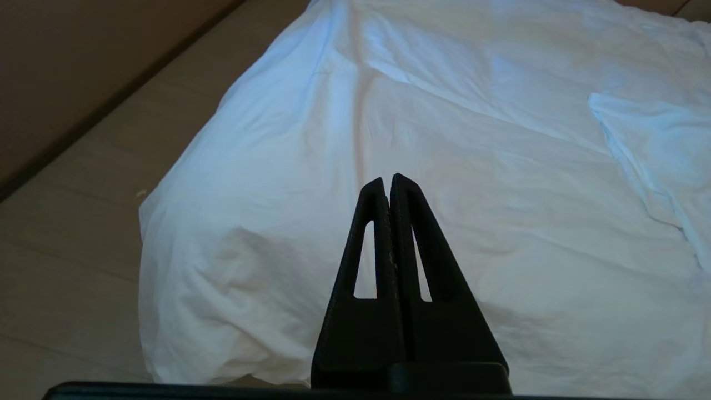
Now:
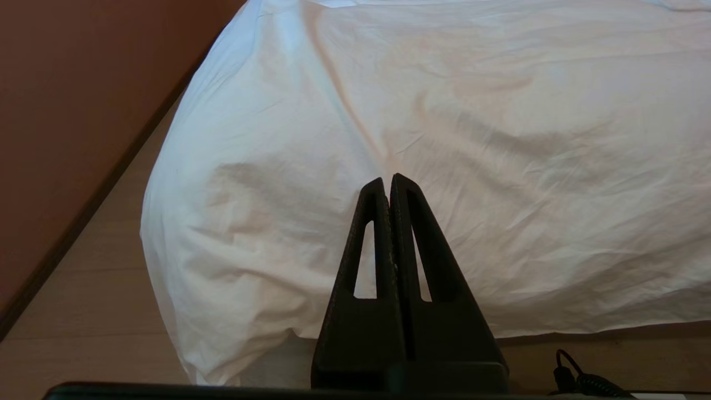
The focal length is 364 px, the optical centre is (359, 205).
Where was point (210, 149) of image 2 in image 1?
[235, 207]
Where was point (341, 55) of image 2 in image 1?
[374, 159]
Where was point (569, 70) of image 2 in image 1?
[547, 252]
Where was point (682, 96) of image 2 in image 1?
[615, 316]
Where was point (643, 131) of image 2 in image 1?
[575, 334]
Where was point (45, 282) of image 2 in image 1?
[24, 184]
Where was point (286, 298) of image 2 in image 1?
[255, 352]
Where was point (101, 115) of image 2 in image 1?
[128, 35]
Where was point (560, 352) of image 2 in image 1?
out of view
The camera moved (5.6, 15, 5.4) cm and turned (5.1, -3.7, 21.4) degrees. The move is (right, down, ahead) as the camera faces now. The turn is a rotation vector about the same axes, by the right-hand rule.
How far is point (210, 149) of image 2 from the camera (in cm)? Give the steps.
Match in image 1: (235, 207)
Lens distortion: small
With the camera's turn undone = (235, 207) rotated by (-5.1, 3.7, -21.4) degrees = (274, 279)
Parallax in y = 279 - 149 = 130 px
Pixels from centre = 279 - 205 = 74 px
Depth = (focal length · move down - pixels from centre · move ahead) / parallax = (364 · 15 - 74 · 5.4) / 130 = (5460 - 399.6) / 130 = 5060.4 / 130 = 38.9 cm
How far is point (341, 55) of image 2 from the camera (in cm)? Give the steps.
Match in image 1: (374, 159)
Lens distortion: small
With the camera's turn undone = (374, 159) rotated by (-5.1, 3.7, -21.4) degrees = (385, 184)
Parallax in y = 184 - 55 = 129 px
Pixels from centre = 184 - 205 = -21 px
Depth = (focal length · move down - pixels from centre · move ahead) / parallax = (364 · 15 - (-21) · 5.4) / 129 = (5460 - (-113.4)) / 129 = 5573.4 / 129 = 43.2 cm
